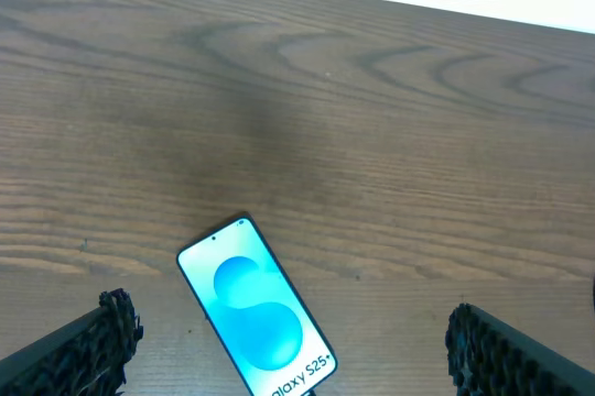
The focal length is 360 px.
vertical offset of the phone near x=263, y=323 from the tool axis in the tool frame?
160 mm down
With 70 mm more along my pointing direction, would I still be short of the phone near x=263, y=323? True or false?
true
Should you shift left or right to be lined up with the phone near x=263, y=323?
left
